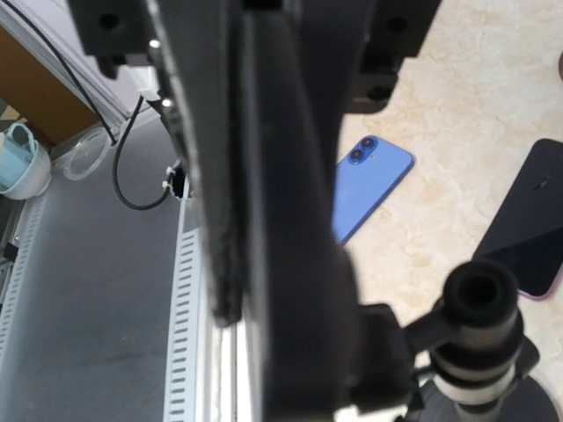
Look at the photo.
What's the length of the vector from the phone near (369, 185) to the point at (48, 186)? (Unit: centimetres) -> 63.7
Which has the lower depth value, the point at (141, 409) or the point at (227, 253)? -> point at (227, 253)
What is the distance between the point at (141, 409) and the point at (227, 253), measured point to point? (Unit: centimetres) -> 44.0
Between the point at (509, 165) and the phone near (369, 185), which is further from where the shot was taken? -> phone near (369, 185)
Figure out whether the point at (126, 344) or the point at (48, 186) is nearer the camera. -> point at (126, 344)
